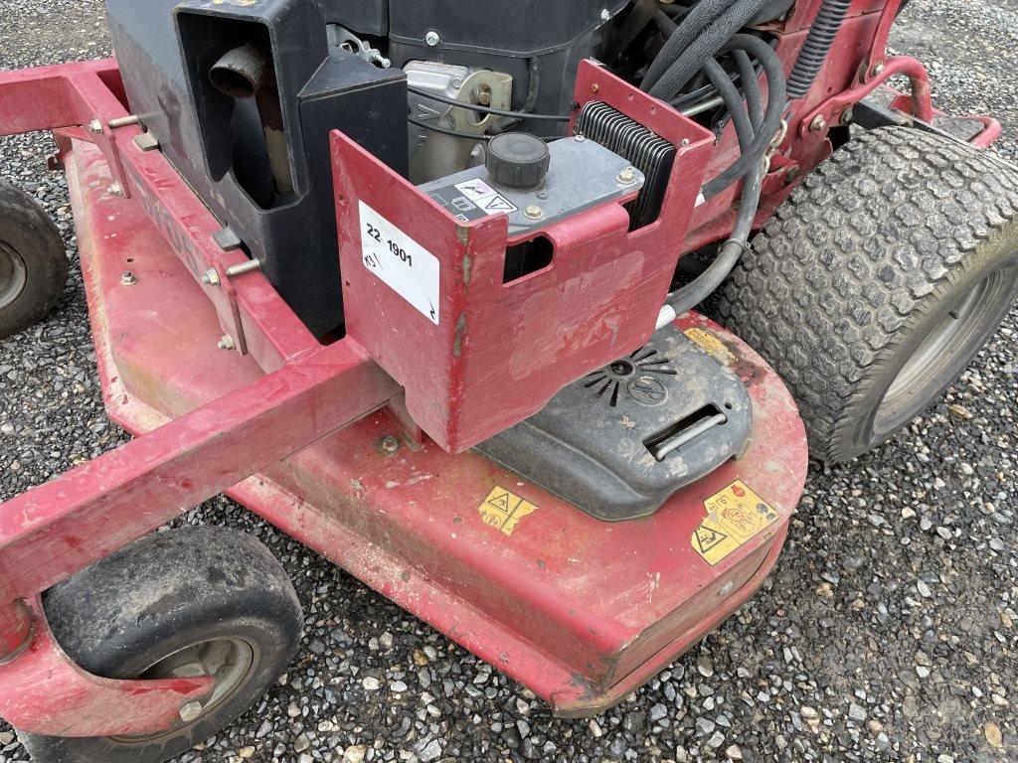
real distance the white auction tag located at (400,262) to the red frame bracket located at (527,311) - 0.16 m
real distance point (649,246) to the black round oil cap located at (517,160) - 0.22 m
real distance point (318,616) to point (922,227) - 1.23 m
point (318,616) or the black round oil cap in front - the black round oil cap
the red frame bracket located at (527,311) distance from lens - 1.43 m
the white auction tag range from camera - 1.40 m
point (922,227) depth value - 2.00 m
